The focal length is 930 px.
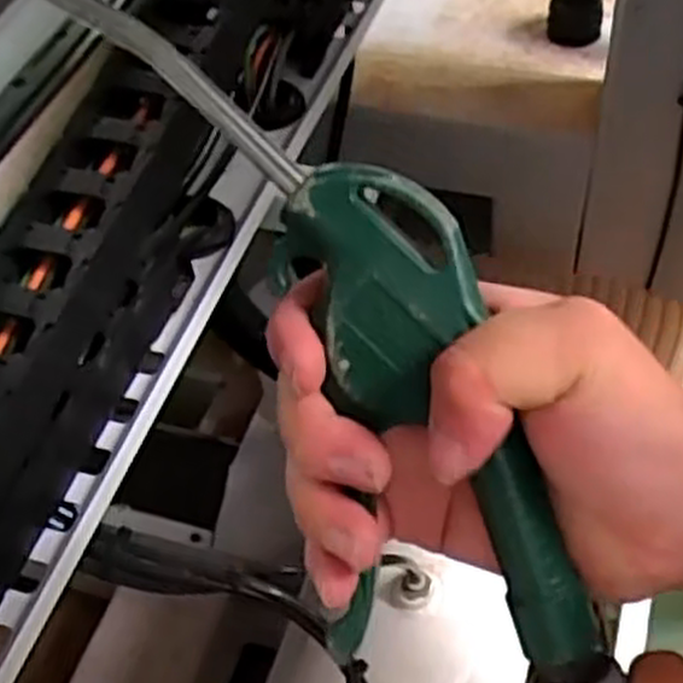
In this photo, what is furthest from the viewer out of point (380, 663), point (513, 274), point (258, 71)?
point (513, 274)

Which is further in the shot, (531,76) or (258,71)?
(531,76)

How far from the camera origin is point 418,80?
97.1 centimetres

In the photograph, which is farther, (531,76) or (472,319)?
(531,76)

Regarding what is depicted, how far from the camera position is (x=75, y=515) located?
559 mm

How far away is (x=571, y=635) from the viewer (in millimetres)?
252

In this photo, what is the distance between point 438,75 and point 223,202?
357mm

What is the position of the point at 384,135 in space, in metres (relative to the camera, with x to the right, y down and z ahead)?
(0.044, -0.210, 0.962)

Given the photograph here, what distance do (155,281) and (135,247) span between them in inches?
1.02

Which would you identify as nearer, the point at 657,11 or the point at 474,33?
the point at 657,11

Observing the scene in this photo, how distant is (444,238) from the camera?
0.799 feet

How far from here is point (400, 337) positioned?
9.73 inches

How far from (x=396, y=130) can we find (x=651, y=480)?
769mm

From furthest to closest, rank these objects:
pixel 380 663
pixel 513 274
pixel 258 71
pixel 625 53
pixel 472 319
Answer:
pixel 513 274
pixel 625 53
pixel 258 71
pixel 380 663
pixel 472 319

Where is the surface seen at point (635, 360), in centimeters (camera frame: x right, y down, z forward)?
(7.4, 0.5, 23.1)

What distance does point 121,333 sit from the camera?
59.4 cm

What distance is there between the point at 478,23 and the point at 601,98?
18.4cm

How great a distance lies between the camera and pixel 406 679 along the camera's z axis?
2.055 ft

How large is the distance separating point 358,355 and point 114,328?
1.221 ft

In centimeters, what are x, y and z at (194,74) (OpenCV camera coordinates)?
(-3.9, -7.1, 25.4)

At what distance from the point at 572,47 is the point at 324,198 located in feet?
2.689

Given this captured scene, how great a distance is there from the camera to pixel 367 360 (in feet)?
0.823

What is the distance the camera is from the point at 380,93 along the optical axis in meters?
0.964
